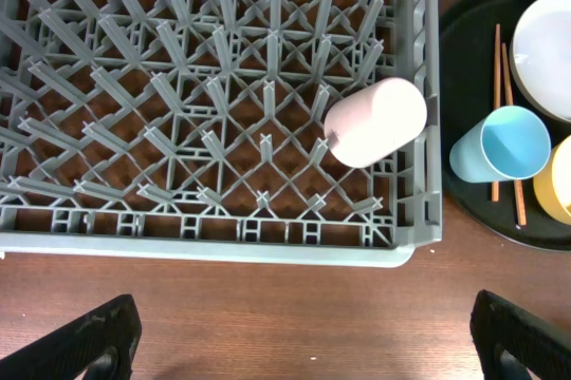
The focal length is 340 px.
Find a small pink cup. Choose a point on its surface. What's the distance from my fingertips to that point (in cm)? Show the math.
Where the fingertips would meet: pixel (305, 311), depth ≈ 9.5 cm
Small pink cup: pixel (376, 121), depth ≈ 29.2 cm
Ahead = object depth - fingertip depth = 29.2 - 9.5 = 19.7 cm
Right of the fingertips ≈ 5.9 cm
Down from the fingertips ≈ -9.2 cm
Straight-line distance = √(ahead² + right² + down²) = √(19.7² + 5.9² + (-9.2)²) = 22.5 cm
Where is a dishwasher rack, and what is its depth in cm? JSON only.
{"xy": [182, 127], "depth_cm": 39.0}
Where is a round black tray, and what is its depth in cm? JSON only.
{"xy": [465, 74], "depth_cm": 44.3}
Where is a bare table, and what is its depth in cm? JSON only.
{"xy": [288, 307], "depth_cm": 38.5}
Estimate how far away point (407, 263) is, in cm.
40.5
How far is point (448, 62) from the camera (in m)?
0.443
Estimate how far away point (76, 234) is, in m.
0.352
